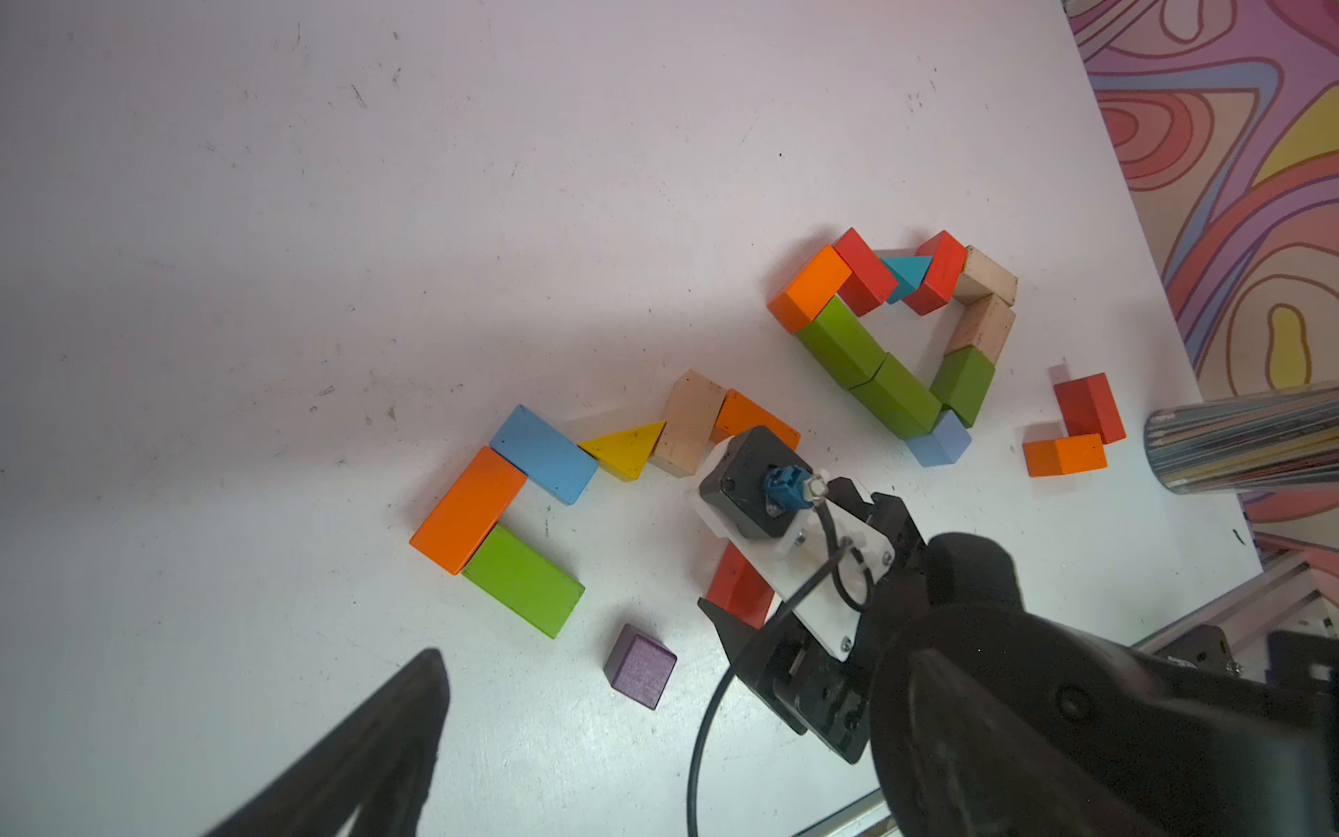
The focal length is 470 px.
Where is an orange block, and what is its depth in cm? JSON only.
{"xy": [1065, 455], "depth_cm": 40.5}
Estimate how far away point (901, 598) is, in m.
0.201
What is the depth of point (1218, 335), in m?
0.569
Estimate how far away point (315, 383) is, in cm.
26.8
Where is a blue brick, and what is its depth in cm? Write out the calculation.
Position in the image: (542, 452)
Edges: (504, 425), (586, 486)
Apparent size = sqrt((586 - 504)**2 + (486 - 425)**2) = 102 px
Physical size ~ 5.7 cm
Distance = focal length * physical size / apparent size = 470 * 5.7 / 102 = 26.3 cm
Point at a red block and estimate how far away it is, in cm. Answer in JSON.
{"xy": [1090, 410], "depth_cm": 43.3}
